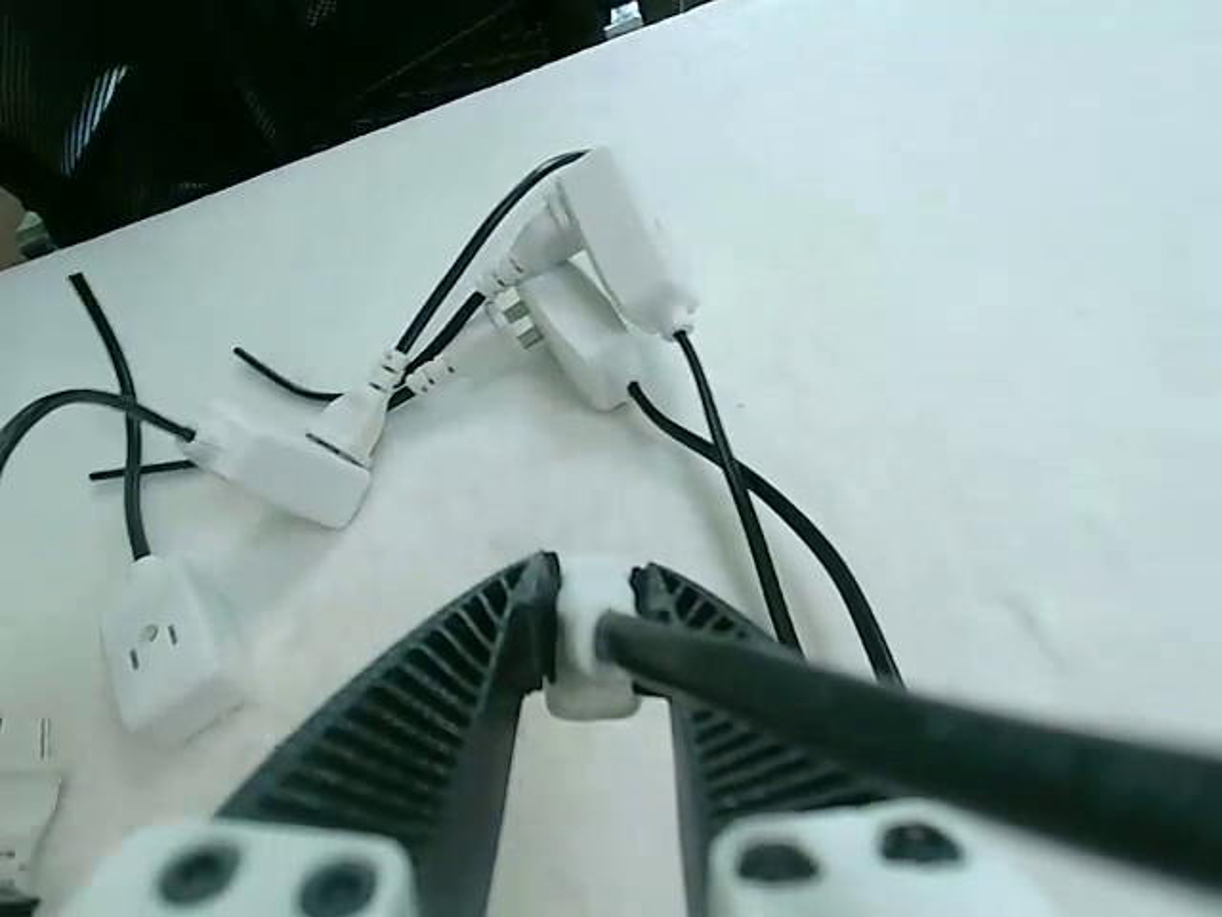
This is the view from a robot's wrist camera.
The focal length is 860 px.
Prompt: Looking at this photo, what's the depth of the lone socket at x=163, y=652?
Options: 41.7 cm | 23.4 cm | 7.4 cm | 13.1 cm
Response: 23.4 cm

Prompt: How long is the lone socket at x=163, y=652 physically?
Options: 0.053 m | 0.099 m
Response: 0.053 m

